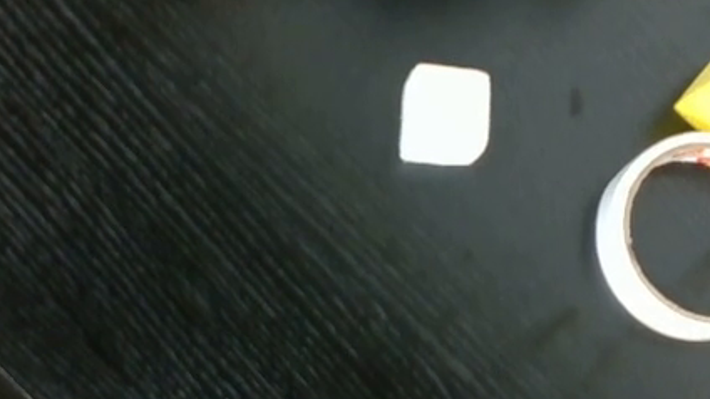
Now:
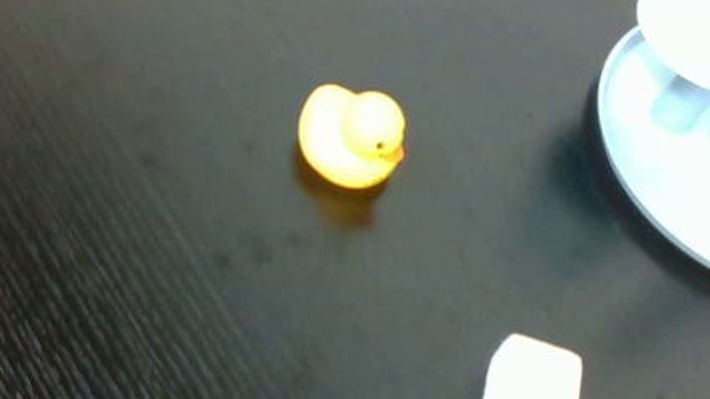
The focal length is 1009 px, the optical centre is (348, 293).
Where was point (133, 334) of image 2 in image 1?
[50, 131]
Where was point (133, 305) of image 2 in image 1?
[43, 102]
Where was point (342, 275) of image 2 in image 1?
[245, 26]
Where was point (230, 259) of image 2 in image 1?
[128, 31]
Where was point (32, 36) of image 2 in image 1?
out of view
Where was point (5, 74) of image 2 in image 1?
out of view
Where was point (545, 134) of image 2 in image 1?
out of view
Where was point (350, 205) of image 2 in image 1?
out of view
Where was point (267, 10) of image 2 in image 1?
out of view
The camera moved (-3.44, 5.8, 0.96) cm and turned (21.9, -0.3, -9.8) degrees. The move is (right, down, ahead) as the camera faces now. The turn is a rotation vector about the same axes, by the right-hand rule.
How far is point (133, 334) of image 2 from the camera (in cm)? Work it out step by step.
In image 1: (50, 131)
Lens distortion: small
Corrected for the turn = (50, 131) rotated by (-21.9, 0.3, 9.8) degrees = (54, 471)
Parallax in y = 471 - 334 = 137 px
Pixels from centre = 471 - 293 = 178 px
Depth = (focal length * move down - pixels from centre * move ahead) / parallax = (1009 * 5.8 - 178 * 0.96) / 137 = (5852.2 - 170.88) / 137 = 5681.32 / 137 = 41.5 cm
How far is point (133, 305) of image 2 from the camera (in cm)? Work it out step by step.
In image 1: (43, 102)
Lens distortion: small
Corrected for the turn = (43, 102) rotated by (-21.9, 0.3, 9.8) degrees = (55, 442)
Parallax in y = 442 - 305 = 137 px
Pixels from centre = 442 - 293 = 149 px
Depth = (focal length * move down - pixels from centre * move ahead) / parallax = (1009 * 5.8 - 149 * 0.96) / 137 = (5852.2 - 143.04) / 137 = 5709.16 / 137 = 41.7 cm
